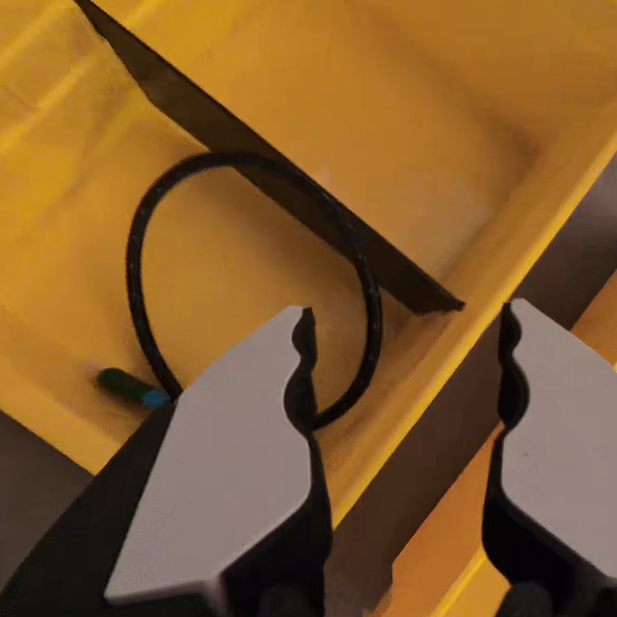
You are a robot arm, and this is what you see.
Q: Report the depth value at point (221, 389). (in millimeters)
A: 101mm.
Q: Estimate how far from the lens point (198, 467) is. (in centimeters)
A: 8.3cm.
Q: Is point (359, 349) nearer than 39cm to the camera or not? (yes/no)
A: Yes.
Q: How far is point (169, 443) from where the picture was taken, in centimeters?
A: 8.9cm.
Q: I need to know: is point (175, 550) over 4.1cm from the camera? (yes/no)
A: Yes.
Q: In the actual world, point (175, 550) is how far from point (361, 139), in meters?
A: 0.260m.
